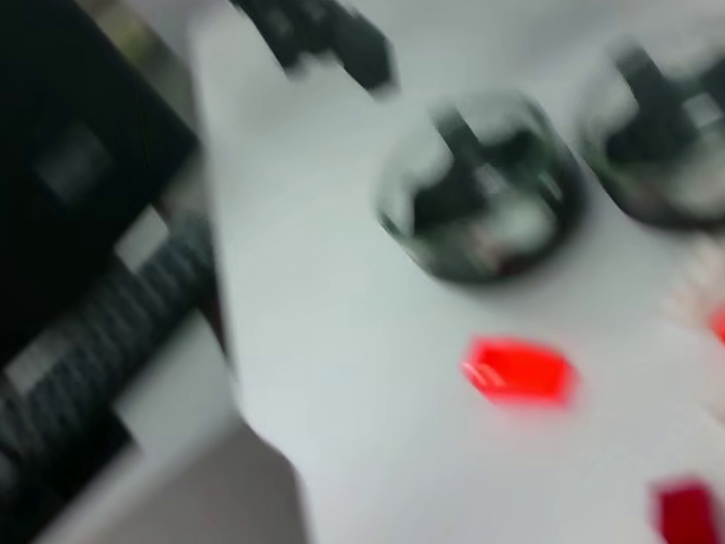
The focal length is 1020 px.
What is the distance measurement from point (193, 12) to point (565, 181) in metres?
0.410

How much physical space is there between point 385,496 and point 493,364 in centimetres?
6.3

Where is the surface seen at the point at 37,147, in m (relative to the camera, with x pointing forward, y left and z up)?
(0.691, 0.219, 0.085)

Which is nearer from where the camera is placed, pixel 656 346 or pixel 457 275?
pixel 656 346

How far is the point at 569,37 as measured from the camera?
471 mm

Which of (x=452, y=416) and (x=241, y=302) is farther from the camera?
(x=241, y=302)

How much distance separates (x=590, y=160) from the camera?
39.6 cm

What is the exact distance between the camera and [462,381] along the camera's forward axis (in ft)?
1.282

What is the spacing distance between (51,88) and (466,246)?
0.401 m

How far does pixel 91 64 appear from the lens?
70.5 cm

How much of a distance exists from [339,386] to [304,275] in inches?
2.82

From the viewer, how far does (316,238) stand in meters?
0.488

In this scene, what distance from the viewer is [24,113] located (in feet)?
2.231

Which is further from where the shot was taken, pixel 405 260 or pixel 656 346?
pixel 405 260

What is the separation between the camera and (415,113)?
0.500 m

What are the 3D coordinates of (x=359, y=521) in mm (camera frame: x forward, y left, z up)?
(382, 1, -93)

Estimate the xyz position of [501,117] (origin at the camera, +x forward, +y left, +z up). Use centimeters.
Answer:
(41.9, -5.7, 6.4)

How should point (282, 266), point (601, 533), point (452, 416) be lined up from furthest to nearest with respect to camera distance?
point (282, 266) > point (452, 416) > point (601, 533)

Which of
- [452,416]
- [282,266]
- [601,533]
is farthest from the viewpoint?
[282,266]

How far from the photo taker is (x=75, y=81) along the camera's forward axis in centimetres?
70.0

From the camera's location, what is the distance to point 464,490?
1.195 ft

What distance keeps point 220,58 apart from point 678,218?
14.32 inches

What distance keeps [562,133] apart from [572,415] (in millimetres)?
135
